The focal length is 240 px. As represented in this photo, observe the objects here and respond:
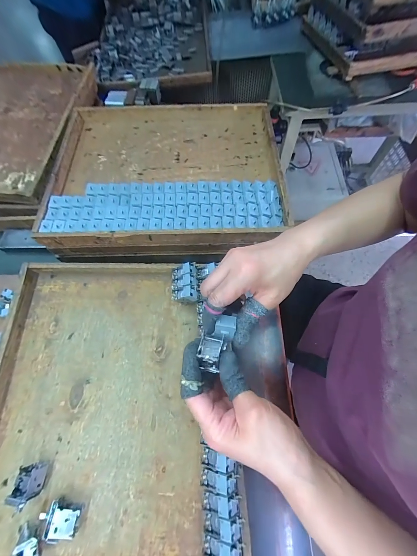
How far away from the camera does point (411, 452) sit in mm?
170

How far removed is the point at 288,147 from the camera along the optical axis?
0.862 meters

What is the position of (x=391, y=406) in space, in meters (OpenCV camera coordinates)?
(0.150, 0.106, 0.194)

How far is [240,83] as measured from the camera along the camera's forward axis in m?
1.072

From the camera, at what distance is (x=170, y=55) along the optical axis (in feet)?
2.773

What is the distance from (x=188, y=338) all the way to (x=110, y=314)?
160 millimetres

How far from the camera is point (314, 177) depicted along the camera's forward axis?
1.139 metres

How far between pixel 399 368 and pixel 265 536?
35.6cm

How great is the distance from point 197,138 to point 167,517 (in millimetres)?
748

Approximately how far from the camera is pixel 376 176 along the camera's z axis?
137.2cm

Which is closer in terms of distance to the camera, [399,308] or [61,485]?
[399,308]

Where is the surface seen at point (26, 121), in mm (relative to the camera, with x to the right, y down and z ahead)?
(-491, -422, 639)

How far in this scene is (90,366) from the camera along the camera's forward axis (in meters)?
0.419

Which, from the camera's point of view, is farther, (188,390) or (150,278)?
(150,278)

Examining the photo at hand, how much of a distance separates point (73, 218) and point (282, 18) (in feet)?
3.500

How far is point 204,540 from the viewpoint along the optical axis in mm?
326

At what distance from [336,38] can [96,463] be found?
118.6cm

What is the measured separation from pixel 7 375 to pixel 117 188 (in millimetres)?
389

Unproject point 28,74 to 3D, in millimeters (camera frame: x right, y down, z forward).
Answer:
(-523, -594, 690)

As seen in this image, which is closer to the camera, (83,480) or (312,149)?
(83,480)

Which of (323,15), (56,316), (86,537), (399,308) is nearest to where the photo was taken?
(399,308)

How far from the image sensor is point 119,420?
39.4cm

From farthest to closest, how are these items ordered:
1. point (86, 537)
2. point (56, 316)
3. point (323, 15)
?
point (323, 15) > point (56, 316) > point (86, 537)
